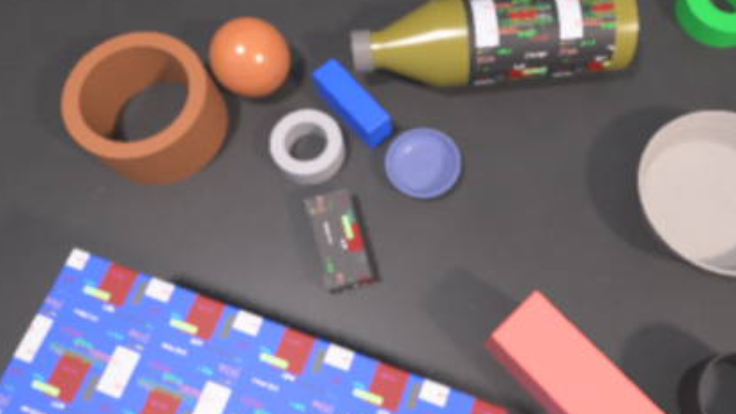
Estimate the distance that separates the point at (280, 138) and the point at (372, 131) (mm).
67
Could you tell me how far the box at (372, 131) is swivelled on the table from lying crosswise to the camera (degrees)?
50
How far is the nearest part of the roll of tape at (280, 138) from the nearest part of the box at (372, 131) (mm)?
10
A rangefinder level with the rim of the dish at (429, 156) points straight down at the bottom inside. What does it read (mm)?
11
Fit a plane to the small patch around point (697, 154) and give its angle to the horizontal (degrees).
0
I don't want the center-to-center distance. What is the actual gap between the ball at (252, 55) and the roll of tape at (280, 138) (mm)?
24
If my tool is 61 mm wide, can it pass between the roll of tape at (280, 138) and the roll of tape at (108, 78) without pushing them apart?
No
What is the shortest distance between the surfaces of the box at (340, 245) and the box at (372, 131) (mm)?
41
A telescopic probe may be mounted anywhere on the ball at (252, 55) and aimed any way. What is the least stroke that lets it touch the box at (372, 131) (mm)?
20
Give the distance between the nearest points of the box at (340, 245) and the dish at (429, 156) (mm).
31
